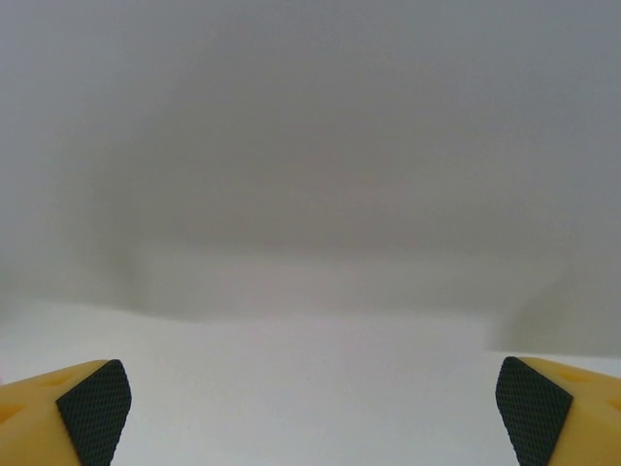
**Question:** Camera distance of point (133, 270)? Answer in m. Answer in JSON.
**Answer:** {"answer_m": 0.108}

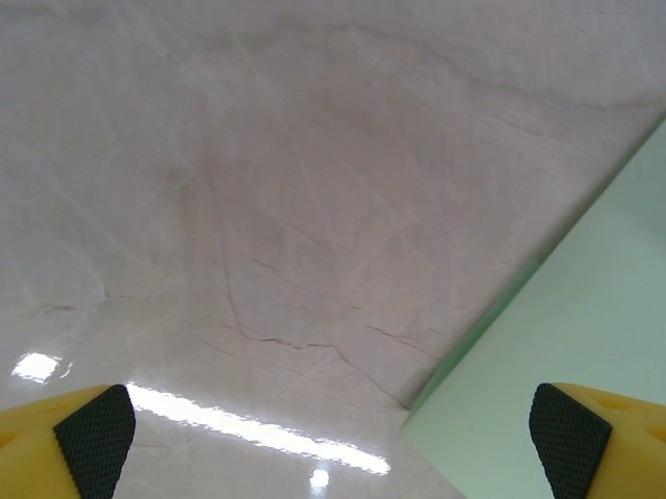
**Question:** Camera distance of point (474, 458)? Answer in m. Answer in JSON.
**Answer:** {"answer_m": 0.187}

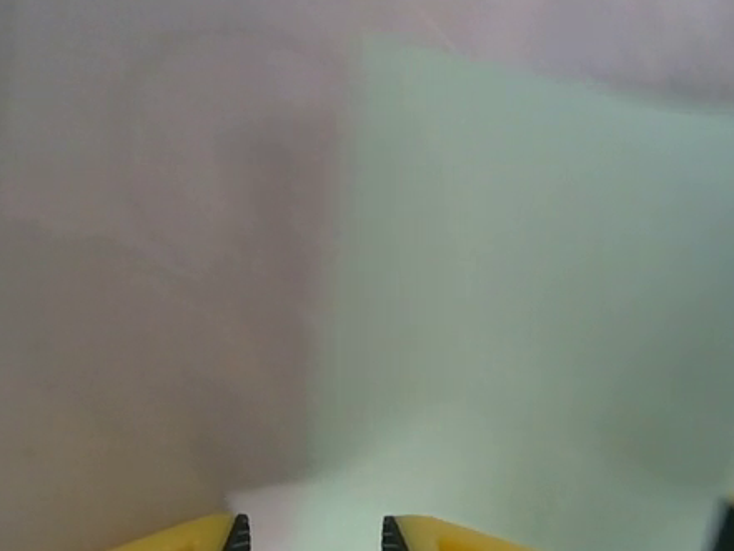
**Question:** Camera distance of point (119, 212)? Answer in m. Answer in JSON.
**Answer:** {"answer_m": 0.072}

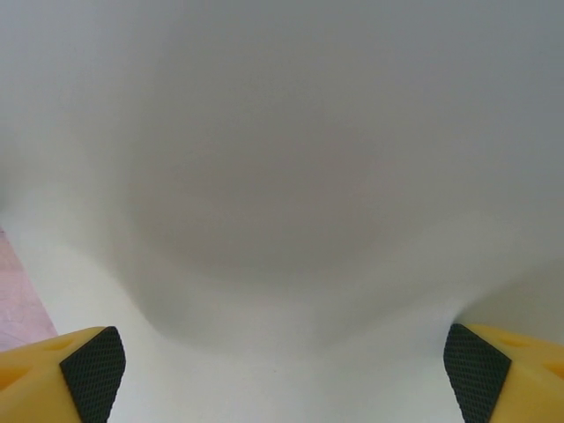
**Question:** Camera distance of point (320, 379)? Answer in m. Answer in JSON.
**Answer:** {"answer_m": 0.115}

